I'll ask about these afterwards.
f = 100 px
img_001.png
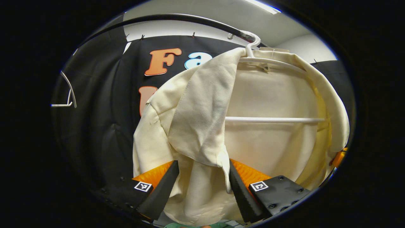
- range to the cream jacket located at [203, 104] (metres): 0.11
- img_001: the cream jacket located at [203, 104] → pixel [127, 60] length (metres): 1.01
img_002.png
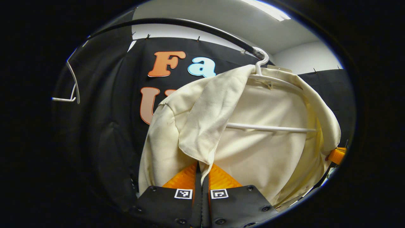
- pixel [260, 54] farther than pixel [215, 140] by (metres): 0.03
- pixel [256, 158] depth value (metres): 0.15
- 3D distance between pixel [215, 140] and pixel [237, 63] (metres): 0.99
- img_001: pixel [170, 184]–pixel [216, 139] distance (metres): 0.08
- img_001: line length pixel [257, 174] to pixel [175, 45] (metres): 1.07
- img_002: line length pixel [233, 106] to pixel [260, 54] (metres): 0.17
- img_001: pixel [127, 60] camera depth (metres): 0.59
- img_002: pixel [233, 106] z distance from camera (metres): 0.13
